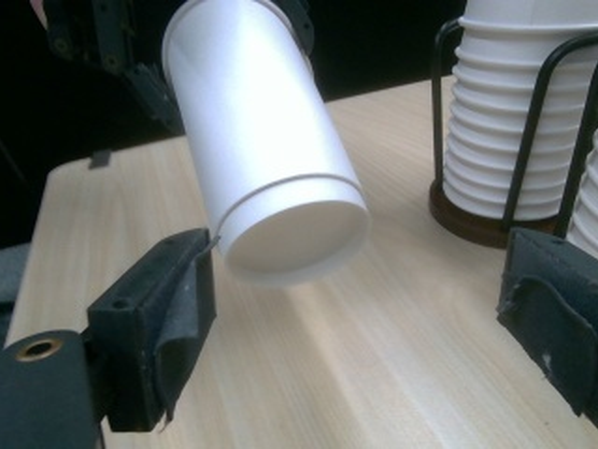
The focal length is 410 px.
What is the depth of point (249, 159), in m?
0.136
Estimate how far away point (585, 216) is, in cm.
21.0
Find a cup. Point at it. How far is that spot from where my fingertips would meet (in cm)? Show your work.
Where the fingertips would meet: pixel (353, 248), depth ≈ 11.2 cm
Cup: pixel (268, 141), depth ≈ 13.8 cm
Forward = object depth - fingertip depth = 13.8 - 11.2 = 2.6 cm
Right of the fingertips ≈ -2.7 cm
Down from the fingertips ≈ -3.5 cm
Distance = √(forward² + right² + down²) = √(2.6² + (-2.7)² + (-3.5)²) = 5.1 cm
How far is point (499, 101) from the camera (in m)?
0.232
